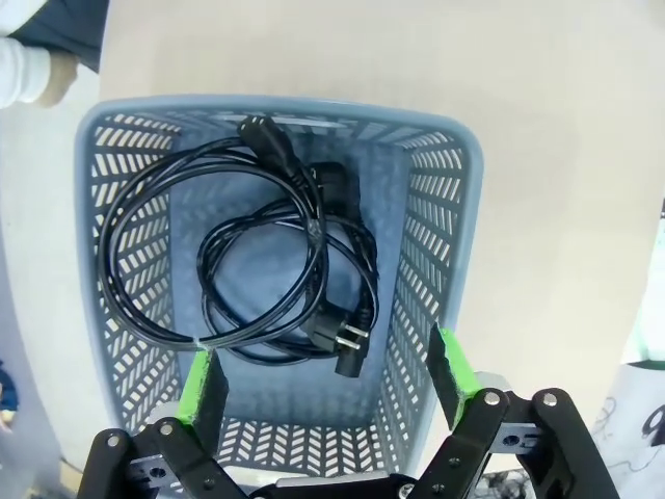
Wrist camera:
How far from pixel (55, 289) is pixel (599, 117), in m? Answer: 1.803 m
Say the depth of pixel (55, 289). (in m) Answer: 1.306 m
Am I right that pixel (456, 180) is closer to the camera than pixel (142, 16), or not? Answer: yes
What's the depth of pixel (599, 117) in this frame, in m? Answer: 0.287 m
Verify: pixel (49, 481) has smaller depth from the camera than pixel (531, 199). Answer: no
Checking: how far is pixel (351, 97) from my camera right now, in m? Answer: 0.288 m
